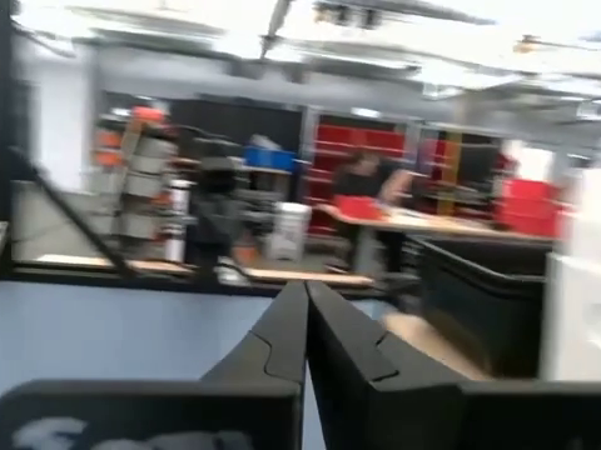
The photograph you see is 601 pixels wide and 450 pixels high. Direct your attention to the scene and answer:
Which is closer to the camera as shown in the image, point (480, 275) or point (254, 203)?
point (480, 275)

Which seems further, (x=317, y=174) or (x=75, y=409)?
(x=317, y=174)

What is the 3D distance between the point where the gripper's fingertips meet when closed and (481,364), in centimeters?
19.2

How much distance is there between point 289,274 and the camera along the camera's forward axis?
86.5 cm

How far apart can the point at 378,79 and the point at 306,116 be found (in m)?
0.937

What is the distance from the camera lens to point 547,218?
2.737 m

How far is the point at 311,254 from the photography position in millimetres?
3724

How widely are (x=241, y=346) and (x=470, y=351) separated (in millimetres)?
236

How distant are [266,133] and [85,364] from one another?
3.380 meters

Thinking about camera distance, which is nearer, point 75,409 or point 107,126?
point 75,409

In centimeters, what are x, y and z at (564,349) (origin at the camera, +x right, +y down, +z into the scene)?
(12.0, 5.7, 19.5)

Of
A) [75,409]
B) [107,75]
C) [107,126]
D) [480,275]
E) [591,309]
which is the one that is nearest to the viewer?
[75,409]

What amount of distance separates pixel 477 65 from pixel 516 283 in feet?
15.029

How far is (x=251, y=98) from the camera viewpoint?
154.61 inches

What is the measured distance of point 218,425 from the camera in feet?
0.115

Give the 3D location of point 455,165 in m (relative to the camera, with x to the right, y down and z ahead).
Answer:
(1.389, -0.539, 3.811)

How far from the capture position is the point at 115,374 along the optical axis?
448 mm

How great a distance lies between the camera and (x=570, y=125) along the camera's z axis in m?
4.406

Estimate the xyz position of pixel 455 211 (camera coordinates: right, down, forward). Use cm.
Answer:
(125.3, -10.7, 343.8)

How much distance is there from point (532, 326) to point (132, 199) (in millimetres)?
2533

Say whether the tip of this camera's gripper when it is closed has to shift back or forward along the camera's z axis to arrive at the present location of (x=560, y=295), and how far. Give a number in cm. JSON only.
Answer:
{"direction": "forward", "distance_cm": 8.9}

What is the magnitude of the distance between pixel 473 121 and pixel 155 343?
14.627ft

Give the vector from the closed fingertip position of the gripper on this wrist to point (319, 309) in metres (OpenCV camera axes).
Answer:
(0.004, -0.001, -0.023)

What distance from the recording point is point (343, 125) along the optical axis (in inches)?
151.15

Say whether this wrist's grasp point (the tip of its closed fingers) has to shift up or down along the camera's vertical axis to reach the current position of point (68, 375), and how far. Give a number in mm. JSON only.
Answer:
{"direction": "down", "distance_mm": 151}

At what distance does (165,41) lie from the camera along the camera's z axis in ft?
12.377

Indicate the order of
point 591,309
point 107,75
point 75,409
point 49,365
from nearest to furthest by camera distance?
point 75,409 < point 591,309 < point 49,365 < point 107,75
